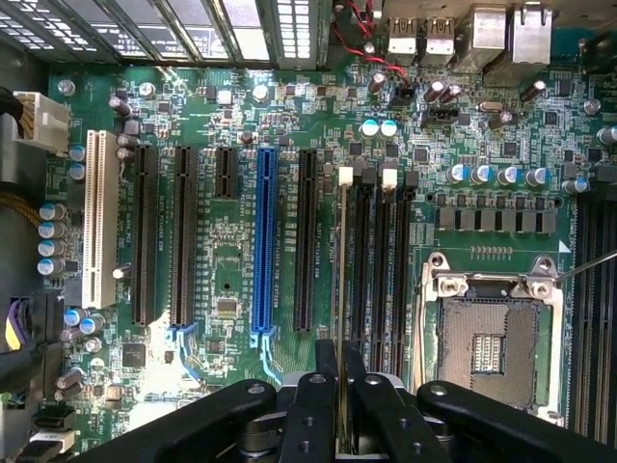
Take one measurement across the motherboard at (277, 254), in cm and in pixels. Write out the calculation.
Real size ≈ 27.0 cm
Edge pixels: (43, 260), (573, 247)
Size in pixels = √((573 - 43)² + (260 - 247)²) = 530 px
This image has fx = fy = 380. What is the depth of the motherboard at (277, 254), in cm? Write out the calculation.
Depth = focal length × real size / size in pixels = 380 × 27.0 / 530 = 19.4 cm
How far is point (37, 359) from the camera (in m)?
0.146
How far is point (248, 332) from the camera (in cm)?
19.7
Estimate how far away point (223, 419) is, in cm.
9.0
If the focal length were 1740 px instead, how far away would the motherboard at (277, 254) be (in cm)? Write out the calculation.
Depth = focal length × real size / size in pixels = 1740 × 27.0 / 530 = 88.6 cm
